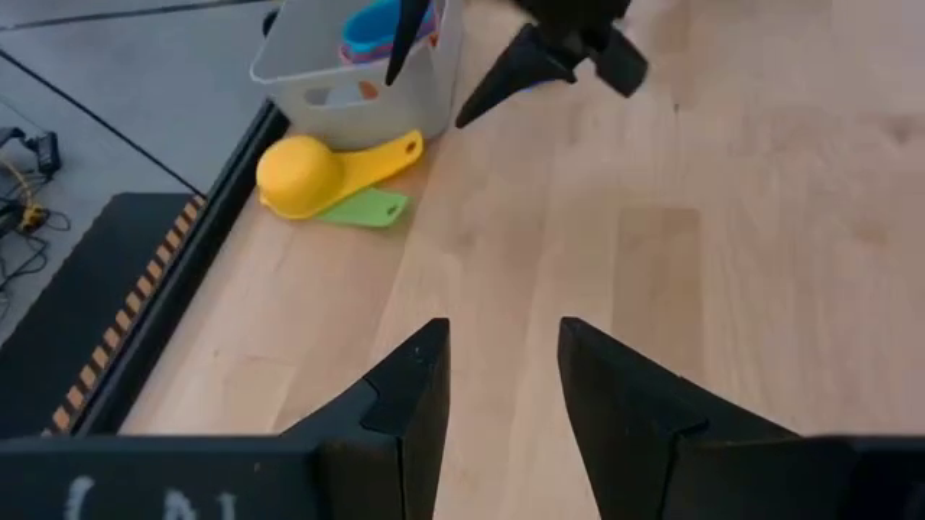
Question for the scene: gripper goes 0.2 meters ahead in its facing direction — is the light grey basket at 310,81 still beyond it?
Yes
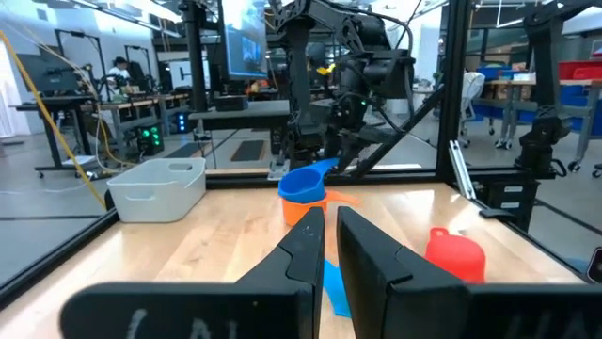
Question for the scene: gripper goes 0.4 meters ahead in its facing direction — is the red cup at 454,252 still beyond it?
No
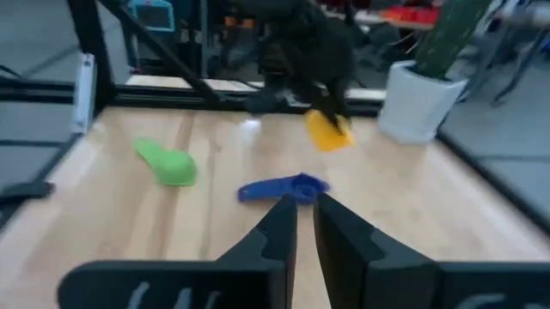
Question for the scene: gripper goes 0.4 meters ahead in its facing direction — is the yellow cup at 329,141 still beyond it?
No
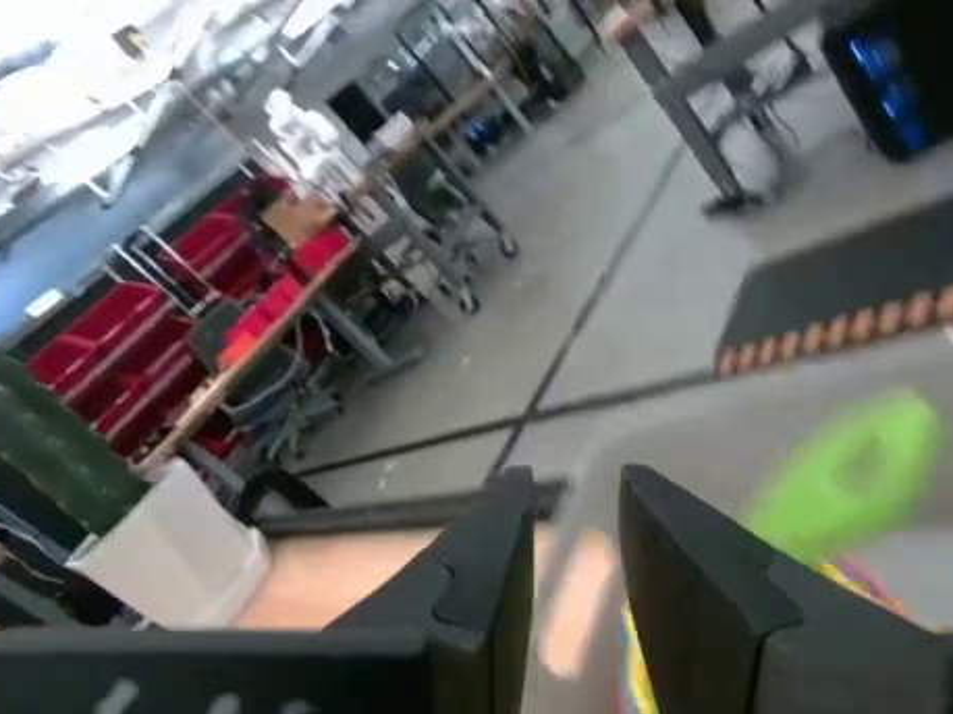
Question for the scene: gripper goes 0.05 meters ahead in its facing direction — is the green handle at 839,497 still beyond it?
Yes
